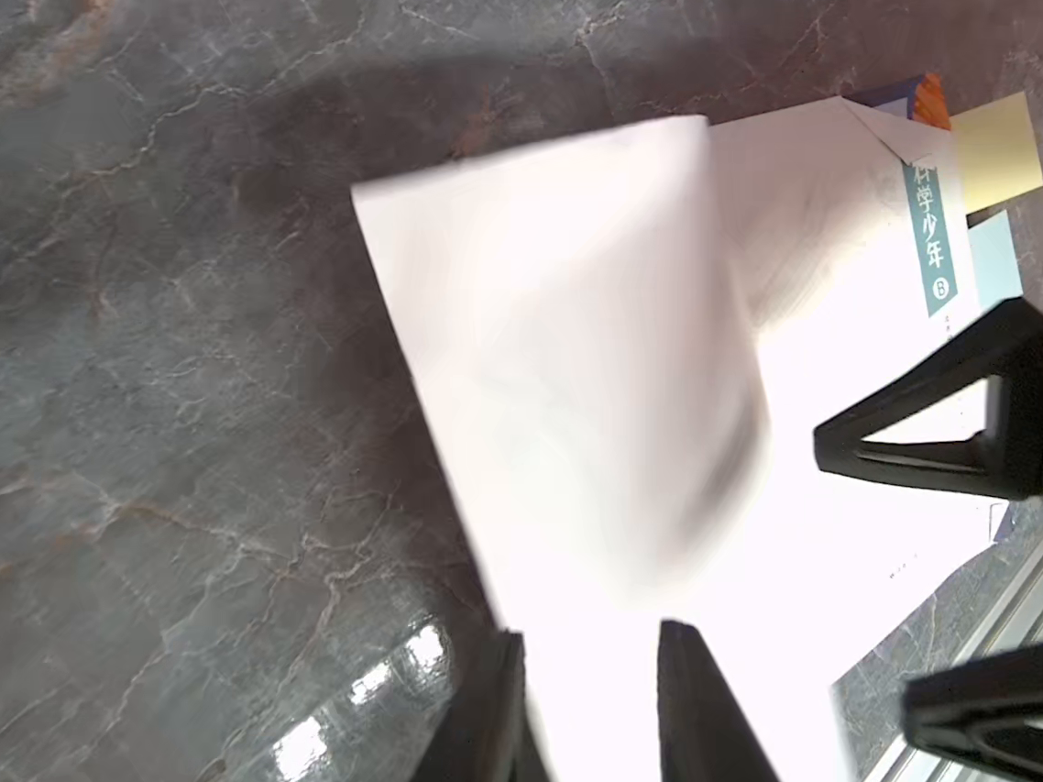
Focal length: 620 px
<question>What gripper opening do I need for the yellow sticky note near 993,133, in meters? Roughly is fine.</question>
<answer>0.05 m</answer>
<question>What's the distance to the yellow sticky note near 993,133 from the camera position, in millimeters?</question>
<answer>351 mm</answer>
